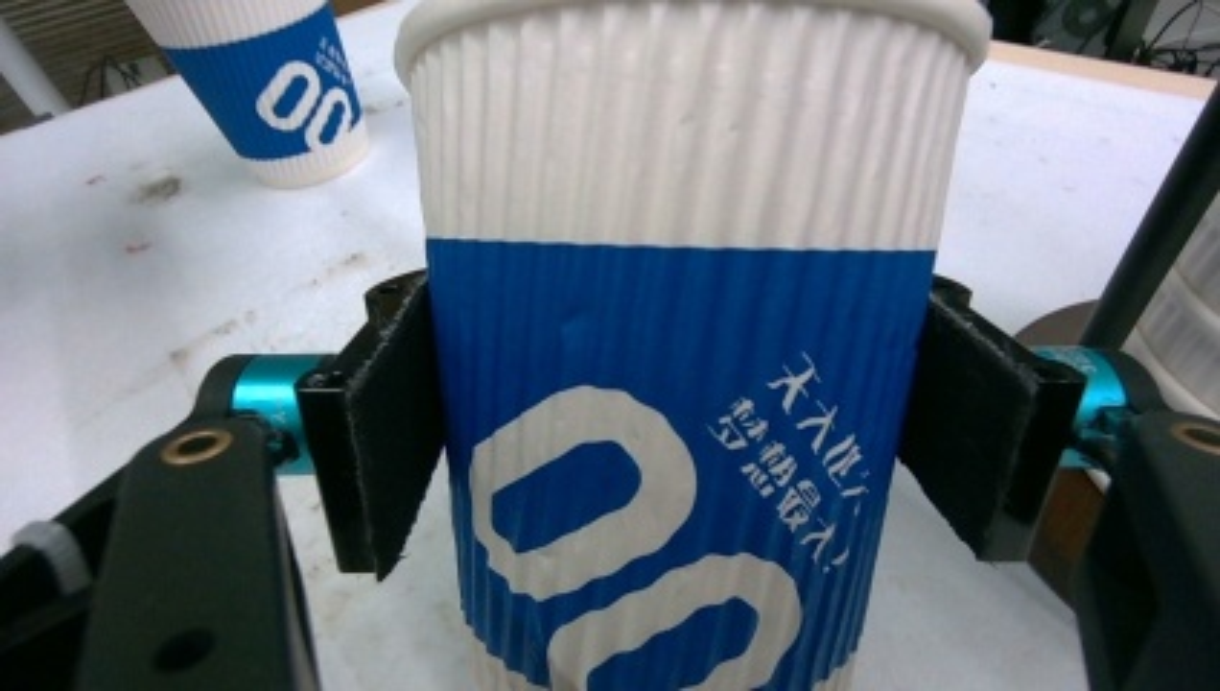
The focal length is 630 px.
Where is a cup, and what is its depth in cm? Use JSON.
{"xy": [677, 358], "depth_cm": 6.2}
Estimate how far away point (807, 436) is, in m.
0.07
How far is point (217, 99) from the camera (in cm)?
26.1
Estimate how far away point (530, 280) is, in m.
0.06
